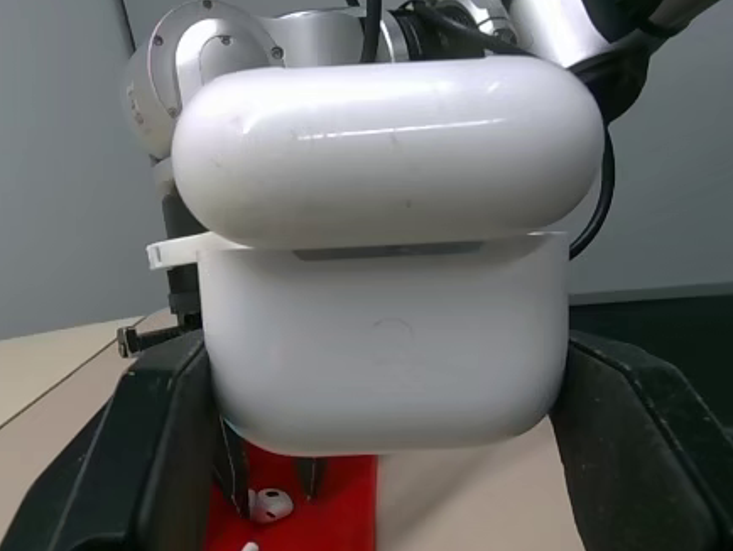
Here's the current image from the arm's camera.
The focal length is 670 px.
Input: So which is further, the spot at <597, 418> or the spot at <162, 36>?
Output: spot at <162, 36>
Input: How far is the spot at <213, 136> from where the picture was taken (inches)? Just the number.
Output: 2.8
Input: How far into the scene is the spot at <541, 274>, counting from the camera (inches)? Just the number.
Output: 3.3
